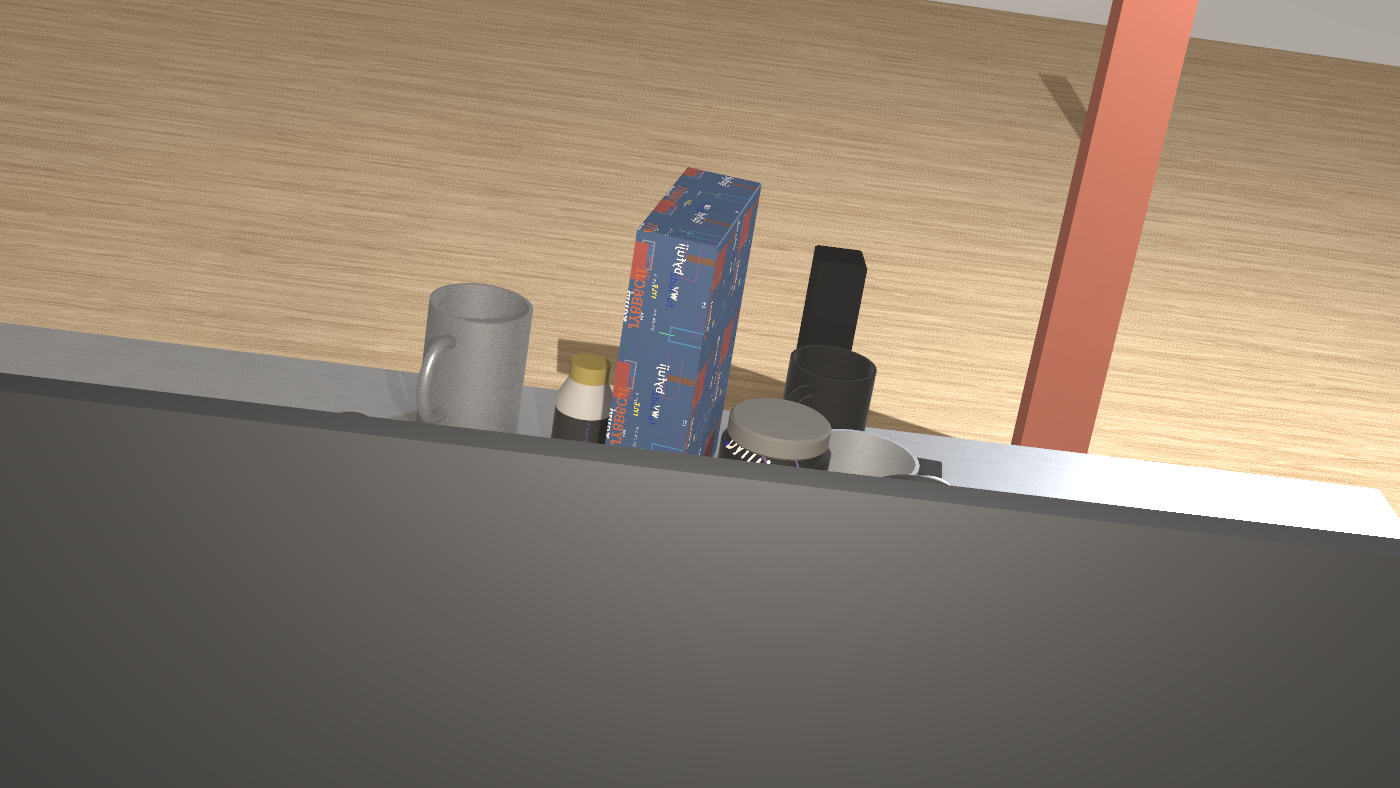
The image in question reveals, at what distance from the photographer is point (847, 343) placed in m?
3.467

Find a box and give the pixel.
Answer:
(683,315)

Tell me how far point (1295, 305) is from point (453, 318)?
9.648 feet

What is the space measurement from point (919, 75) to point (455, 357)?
3.854m

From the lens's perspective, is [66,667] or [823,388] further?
[823,388]

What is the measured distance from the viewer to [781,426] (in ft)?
4.940

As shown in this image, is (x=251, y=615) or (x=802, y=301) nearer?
(x=251, y=615)

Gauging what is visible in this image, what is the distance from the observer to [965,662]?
1.140m

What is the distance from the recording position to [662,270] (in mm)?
1585

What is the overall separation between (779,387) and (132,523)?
99.98 inches

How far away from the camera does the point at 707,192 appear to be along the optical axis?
167.1 centimetres

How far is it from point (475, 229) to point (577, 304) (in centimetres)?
34.6

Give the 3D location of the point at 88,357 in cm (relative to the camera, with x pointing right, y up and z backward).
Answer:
(-48.1, 2.9, -178.6)

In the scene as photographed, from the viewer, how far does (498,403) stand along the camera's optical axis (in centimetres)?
173.4

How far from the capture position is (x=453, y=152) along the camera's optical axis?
14.421ft

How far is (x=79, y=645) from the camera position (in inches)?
43.89

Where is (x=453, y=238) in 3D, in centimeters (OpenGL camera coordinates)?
(-43.2, 27.2, -397.5)

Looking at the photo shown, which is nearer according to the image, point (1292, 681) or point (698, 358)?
point (1292, 681)
